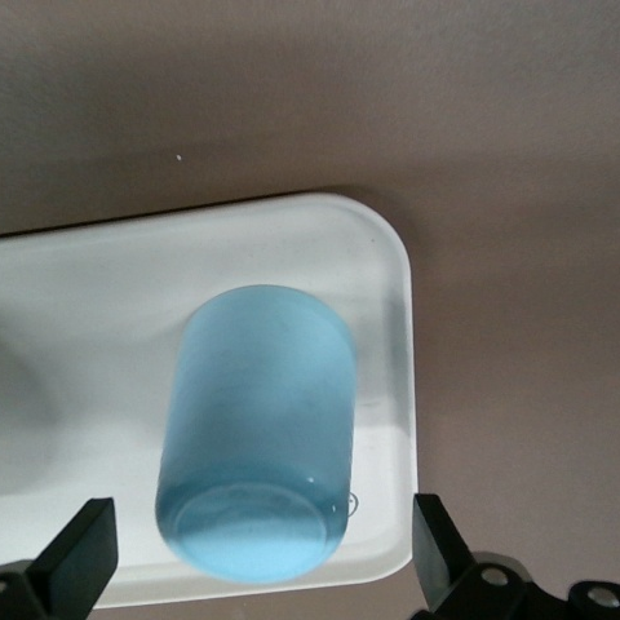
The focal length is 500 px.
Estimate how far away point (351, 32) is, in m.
0.16
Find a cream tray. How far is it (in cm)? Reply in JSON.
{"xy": [379, 258], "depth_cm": 19.4}
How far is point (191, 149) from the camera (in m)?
0.17
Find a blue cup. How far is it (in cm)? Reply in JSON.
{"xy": [256, 433], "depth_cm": 14.2}
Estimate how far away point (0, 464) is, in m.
0.25
